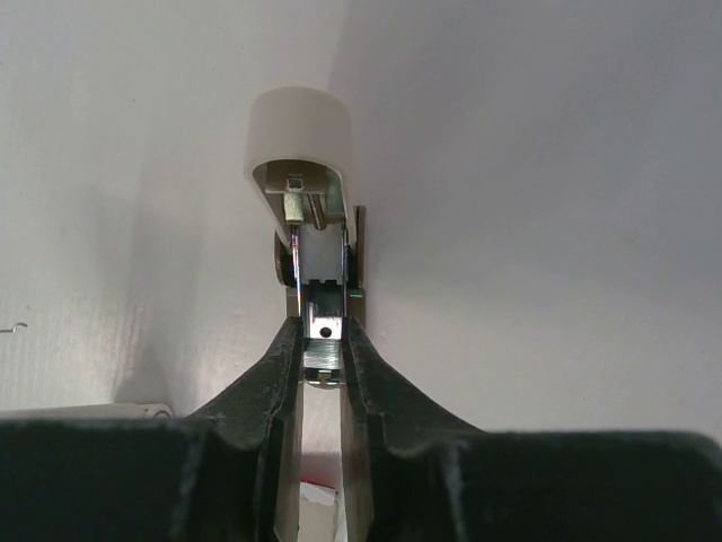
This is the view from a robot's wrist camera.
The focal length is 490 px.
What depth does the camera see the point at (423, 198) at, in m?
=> roughly 0.166 metres
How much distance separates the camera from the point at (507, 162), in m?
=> roughly 0.162 metres
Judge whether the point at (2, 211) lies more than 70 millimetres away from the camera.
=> yes
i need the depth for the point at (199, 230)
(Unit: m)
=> roughly 0.171 metres
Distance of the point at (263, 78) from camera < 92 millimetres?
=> no
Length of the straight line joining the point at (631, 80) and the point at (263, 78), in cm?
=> roughly 11.6 centimetres
